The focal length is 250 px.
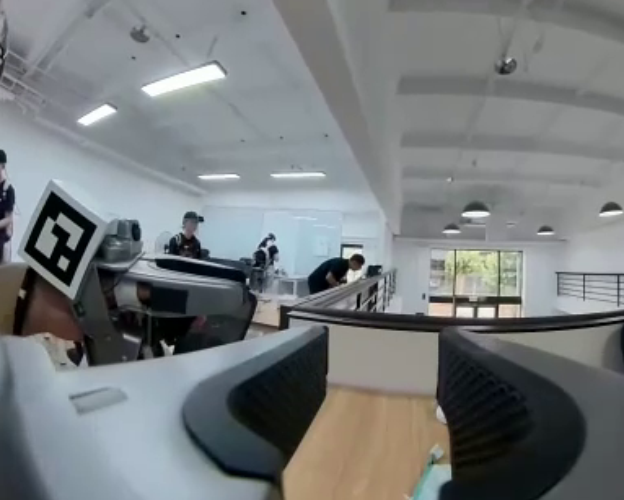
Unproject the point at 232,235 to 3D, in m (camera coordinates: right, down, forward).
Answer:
(-2.088, -0.353, 6.559)

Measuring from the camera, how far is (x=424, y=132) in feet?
13.093

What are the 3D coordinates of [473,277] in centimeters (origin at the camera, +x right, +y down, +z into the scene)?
(468.7, 96.4, 626.2)

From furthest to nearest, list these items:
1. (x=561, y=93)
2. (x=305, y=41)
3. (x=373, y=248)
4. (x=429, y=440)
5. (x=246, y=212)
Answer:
(x=246, y=212) → (x=373, y=248) → (x=561, y=93) → (x=305, y=41) → (x=429, y=440)

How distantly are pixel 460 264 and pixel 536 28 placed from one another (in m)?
6.350

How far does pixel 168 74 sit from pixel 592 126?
287.44 inches

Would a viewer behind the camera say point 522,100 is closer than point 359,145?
No

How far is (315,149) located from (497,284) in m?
6.438

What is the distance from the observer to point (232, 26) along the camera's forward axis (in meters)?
2.278

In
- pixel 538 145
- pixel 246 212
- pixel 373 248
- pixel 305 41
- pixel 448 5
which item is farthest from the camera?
pixel 246 212

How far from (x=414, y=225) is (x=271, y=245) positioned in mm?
4356

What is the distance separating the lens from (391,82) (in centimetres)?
287.6

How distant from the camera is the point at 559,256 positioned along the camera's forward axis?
491.9 cm

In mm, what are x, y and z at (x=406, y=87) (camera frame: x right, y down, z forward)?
(1254, -2339, 2854)

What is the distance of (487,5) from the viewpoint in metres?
1.179

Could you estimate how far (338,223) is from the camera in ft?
19.580

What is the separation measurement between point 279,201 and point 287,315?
5.617m

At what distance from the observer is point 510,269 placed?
5757 millimetres

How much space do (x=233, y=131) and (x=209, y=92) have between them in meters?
1.353

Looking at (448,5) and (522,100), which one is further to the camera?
(522,100)

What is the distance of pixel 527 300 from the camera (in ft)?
17.633

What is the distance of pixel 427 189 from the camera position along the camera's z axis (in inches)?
244.18

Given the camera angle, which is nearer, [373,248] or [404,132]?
[404,132]
